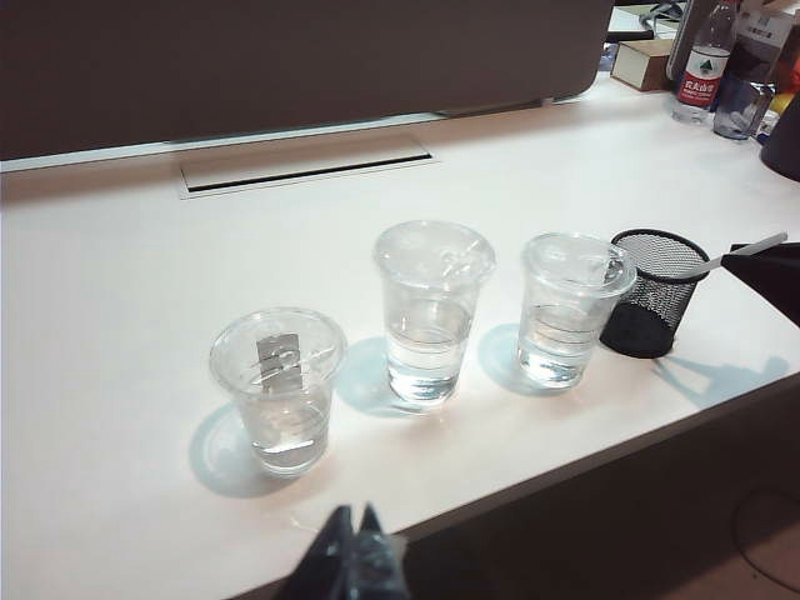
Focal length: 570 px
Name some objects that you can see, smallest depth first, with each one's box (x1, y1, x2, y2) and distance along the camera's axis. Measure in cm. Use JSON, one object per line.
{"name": "clear drinking glass", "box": [210, 308, 346, 478], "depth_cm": 41.1}
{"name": "clear drinking glass", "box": [374, 220, 495, 411], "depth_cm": 42.9}
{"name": "clear drinking glass", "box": [518, 234, 636, 389], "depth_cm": 46.2}
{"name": "black mesh pen holder", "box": [600, 229, 709, 359], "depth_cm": 56.2}
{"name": "clear drinking glass", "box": [712, 75, 774, 140], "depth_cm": 101.5}
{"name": "plastic water bottle", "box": [672, 0, 738, 122], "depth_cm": 102.8}
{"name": "cardboard box", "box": [611, 39, 674, 91], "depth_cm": 120.9}

